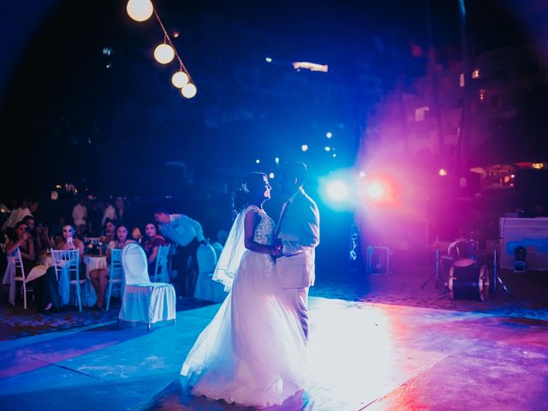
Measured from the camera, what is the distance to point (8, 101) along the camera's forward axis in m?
13.1

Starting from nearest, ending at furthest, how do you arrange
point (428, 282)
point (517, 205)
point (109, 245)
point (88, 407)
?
point (88, 407) → point (109, 245) → point (428, 282) → point (517, 205)

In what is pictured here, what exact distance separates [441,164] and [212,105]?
1430 cm

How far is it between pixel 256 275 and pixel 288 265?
0.89 feet

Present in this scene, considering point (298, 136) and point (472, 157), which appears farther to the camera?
point (298, 136)

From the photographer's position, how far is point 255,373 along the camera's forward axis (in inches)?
135

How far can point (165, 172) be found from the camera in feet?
64.8

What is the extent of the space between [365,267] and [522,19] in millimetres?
17273

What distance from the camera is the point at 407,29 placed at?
14367mm

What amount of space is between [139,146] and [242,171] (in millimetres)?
4476

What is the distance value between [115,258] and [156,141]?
11.7 meters

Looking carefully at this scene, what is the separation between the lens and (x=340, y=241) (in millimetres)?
12047

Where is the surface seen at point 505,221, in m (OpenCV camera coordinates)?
(5.44, 0.37, 10.95)

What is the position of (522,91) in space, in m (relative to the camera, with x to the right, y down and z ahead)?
(18.84, -8.66, 35.34)

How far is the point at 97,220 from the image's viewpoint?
15492 millimetres

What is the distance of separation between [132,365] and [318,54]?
29407 mm

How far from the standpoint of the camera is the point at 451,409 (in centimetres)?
320

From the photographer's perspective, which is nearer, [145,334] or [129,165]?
[145,334]

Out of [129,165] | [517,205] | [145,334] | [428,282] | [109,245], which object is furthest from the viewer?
[129,165]

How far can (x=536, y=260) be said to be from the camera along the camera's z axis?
35.0 feet

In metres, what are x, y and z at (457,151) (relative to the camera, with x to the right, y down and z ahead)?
(5.67, -1.65, 14.41)

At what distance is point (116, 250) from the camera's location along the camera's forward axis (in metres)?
6.89

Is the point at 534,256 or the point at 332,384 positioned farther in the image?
the point at 534,256
